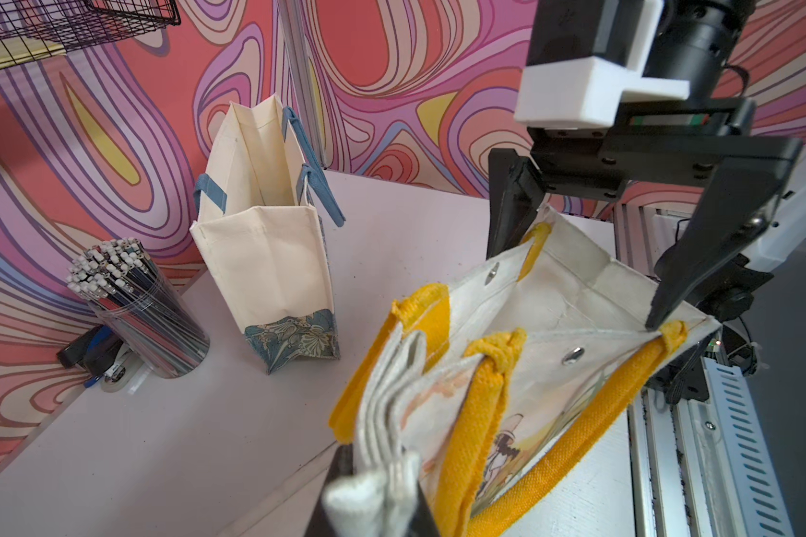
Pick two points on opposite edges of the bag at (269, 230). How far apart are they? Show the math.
Actual span ~ 35.4 cm
Opposite edges: (221, 124), (328, 357)
Apparent span = sqrt((328 - 221)**2 + (357 - 124)**2) = 256 px
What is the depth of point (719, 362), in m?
0.44
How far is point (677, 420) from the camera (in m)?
0.40
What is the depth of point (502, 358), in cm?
11.9
